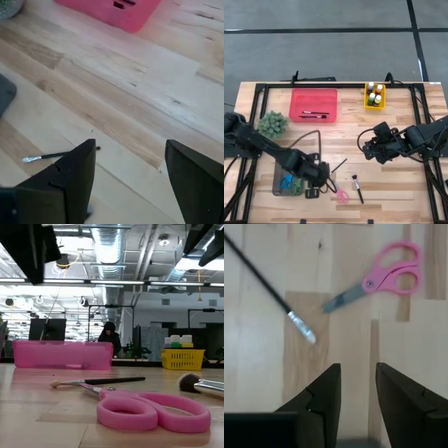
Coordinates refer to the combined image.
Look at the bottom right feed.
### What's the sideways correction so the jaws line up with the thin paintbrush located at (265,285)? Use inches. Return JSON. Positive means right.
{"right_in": -3.5}

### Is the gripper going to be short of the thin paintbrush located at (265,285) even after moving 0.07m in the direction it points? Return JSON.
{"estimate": true}

